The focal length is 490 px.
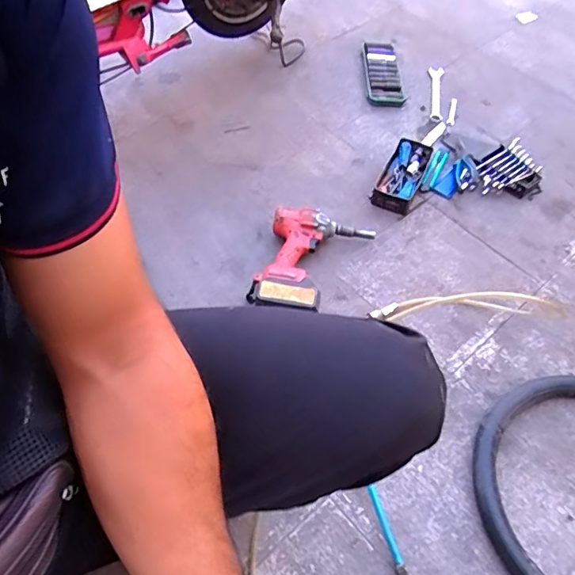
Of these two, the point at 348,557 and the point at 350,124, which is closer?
the point at 348,557

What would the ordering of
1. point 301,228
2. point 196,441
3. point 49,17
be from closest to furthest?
point 49,17 < point 196,441 < point 301,228

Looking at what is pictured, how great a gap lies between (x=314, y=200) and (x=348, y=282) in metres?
0.222

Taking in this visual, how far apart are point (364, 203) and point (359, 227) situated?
0.224ft

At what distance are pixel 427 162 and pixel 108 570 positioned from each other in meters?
0.998

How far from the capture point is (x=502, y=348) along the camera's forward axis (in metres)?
0.907

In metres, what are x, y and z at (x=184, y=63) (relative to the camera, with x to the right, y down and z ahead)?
(-0.270, -0.585, 1.294)

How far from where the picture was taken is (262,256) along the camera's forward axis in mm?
1009

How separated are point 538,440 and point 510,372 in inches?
4.76

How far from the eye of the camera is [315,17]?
1.533m

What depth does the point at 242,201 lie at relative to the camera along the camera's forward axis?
1.099 metres

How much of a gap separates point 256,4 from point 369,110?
15.35 inches

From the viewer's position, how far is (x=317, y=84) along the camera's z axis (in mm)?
1352

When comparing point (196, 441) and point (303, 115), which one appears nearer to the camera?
point (196, 441)

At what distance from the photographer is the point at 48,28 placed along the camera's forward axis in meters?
0.231

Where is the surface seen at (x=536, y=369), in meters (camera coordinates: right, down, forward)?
(0.444, 0.146, 0.881)

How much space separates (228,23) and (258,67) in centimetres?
13.7

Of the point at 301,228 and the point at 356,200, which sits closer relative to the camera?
the point at 301,228

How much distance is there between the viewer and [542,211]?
111.3 centimetres

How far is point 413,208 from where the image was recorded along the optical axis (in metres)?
1.098

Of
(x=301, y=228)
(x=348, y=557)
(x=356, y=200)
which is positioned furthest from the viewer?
(x=356, y=200)

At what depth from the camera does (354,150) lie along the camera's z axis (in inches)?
46.57

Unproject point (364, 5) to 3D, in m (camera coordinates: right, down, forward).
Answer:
(0.243, -0.885, 1.554)
